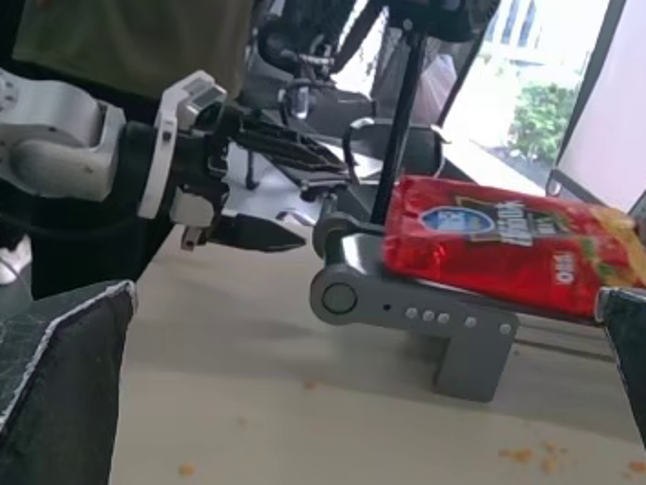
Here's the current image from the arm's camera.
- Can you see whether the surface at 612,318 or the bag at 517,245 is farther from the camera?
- Of the pair the surface at 612,318 and the bag at 517,245, the one farther out is the bag at 517,245.
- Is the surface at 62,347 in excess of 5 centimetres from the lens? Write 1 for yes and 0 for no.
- 1
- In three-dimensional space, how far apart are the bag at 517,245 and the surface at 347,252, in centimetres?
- The segment joining the bag at 517,245 and the surface at 347,252 has a length of 11.4 centimetres.
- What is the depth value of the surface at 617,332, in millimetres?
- The surface at 617,332 sits 102 millimetres from the camera.
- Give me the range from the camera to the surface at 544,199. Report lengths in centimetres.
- The camera sees the surface at 544,199 at a depth of 57.4 centimetres.
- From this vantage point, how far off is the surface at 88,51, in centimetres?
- Seen from the camera, the surface at 88,51 lies at a depth of 91.7 centimetres.
